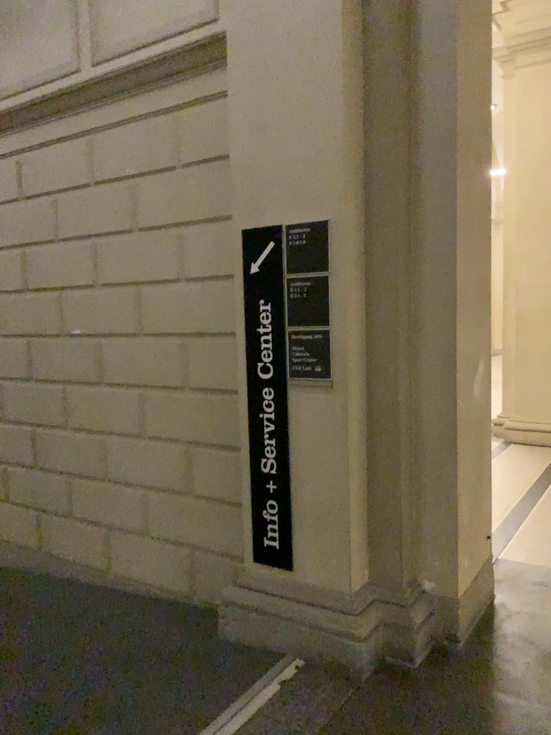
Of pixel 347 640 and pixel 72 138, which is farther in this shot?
pixel 72 138

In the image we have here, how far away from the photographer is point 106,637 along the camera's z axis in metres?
2.91

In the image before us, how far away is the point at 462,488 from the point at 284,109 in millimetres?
1750

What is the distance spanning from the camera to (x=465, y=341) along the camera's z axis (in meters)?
2.55

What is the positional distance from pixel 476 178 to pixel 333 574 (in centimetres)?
179

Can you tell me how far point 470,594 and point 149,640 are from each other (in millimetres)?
1488

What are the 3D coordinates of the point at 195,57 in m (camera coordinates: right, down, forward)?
(-0.38, -1.44, 2.92)

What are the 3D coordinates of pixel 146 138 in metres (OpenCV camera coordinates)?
(-0.66, -1.15, 3.16)

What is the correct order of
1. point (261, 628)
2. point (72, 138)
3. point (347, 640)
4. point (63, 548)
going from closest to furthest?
point (347, 640)
point (261, 628)
point (72, 138)
point (63, 548)

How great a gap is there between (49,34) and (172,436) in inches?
96.2

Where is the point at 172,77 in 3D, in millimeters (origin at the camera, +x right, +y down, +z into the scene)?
(-507, -1400, 3029)

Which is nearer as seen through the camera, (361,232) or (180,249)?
(361,232)

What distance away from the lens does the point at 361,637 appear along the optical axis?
2.48m

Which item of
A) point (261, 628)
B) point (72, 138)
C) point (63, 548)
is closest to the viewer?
point (261, 628)

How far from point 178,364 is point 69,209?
1203 millimetres

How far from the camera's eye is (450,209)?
254 centimetres

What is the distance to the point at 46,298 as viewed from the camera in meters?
3.71

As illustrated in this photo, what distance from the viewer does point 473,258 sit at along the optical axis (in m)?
2.56

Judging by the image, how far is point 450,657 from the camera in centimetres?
252

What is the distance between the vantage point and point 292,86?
2479mm

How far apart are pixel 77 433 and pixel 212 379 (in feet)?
3.67

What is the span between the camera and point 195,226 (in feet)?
9.91

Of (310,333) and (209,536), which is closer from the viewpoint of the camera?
(310,333)
